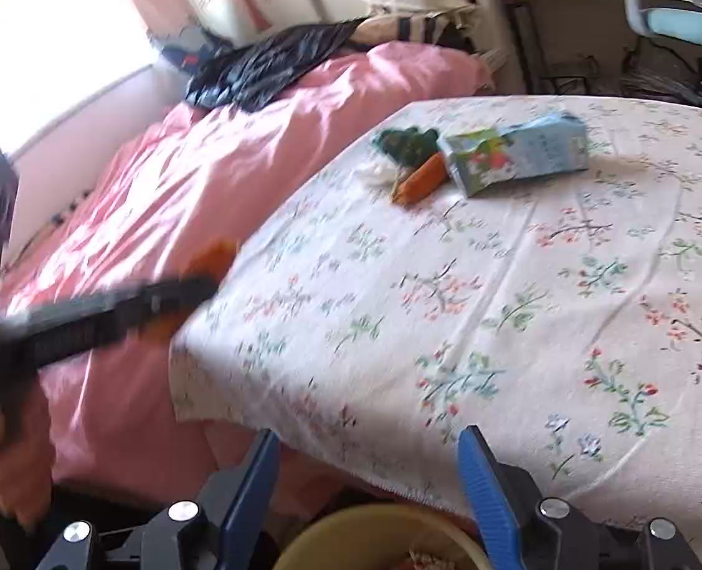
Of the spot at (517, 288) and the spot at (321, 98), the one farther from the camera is the spot at (321, 98).
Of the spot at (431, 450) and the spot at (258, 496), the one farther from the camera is the spot at (431, 450).
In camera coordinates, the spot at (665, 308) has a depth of 15.2 centimetres.
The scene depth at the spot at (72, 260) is 68.4 centimetres.
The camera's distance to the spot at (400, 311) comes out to 22.6 centimetres.
